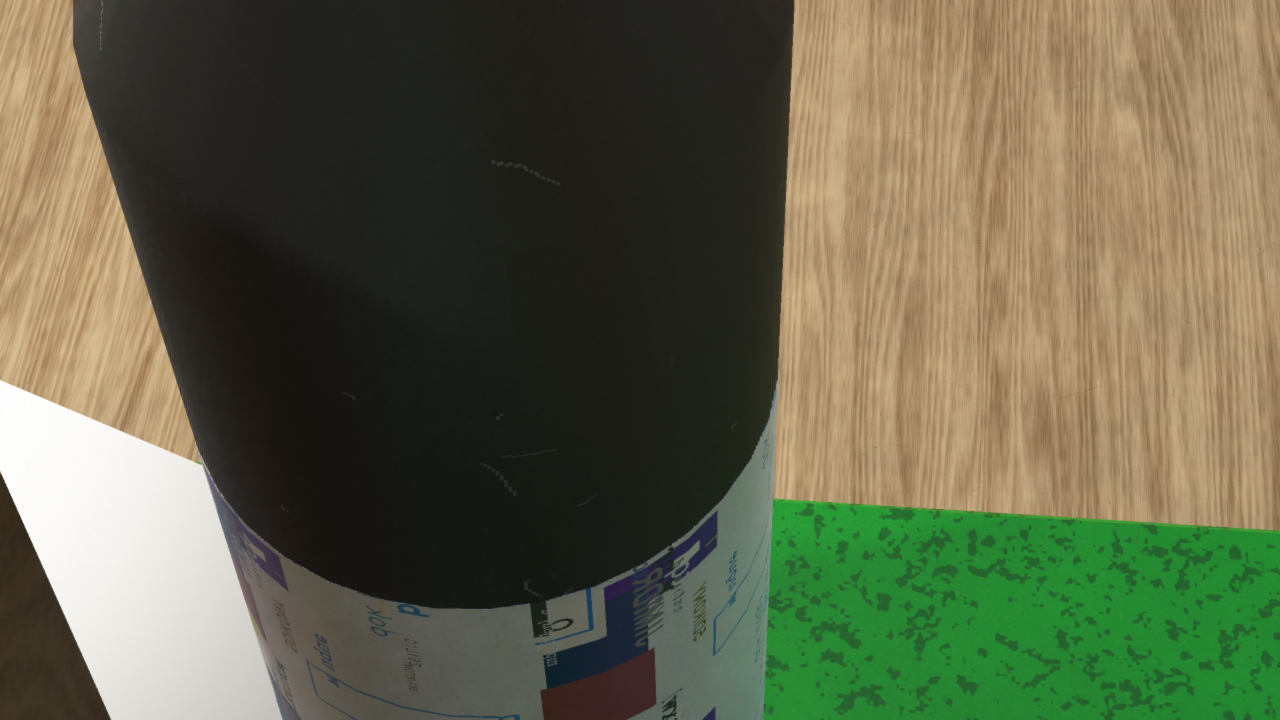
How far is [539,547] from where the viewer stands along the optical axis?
0.316 meters

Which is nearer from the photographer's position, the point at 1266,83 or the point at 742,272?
the point at 742,272

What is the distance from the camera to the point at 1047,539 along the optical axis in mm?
514

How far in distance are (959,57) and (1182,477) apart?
0.359m

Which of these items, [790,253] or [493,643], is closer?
[493,643]

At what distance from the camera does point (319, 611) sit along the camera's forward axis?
1.117 feet

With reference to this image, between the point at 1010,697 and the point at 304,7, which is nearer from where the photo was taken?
the point at 304,7

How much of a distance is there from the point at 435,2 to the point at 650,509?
0.094 meters

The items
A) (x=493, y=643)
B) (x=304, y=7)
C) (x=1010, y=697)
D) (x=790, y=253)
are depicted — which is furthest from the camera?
(x=790, y=253)

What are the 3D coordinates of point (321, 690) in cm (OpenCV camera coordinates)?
(-4.9, 5.1, 36.5)

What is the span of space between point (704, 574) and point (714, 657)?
2.9 cm

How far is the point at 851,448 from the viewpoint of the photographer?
56.82 inches

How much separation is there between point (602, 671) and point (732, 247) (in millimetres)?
84

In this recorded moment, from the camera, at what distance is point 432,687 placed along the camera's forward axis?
347 mm

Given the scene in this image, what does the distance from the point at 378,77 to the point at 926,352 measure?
1.247 meters

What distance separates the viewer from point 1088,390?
1.464 meters

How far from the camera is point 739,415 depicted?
1.069 ft

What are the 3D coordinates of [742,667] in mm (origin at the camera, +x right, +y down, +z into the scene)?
(17, 51, 390)

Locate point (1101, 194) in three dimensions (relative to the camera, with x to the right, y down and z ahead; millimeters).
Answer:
(302, -108, 1554)

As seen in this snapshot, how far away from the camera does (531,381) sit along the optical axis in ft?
0.935

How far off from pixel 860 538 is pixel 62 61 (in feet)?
4.061

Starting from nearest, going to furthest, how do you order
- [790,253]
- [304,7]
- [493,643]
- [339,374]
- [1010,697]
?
[304,7] < [339,374] < [493,643] < [1010,697] < [790,253]

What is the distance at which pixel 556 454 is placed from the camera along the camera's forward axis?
11.79 inches
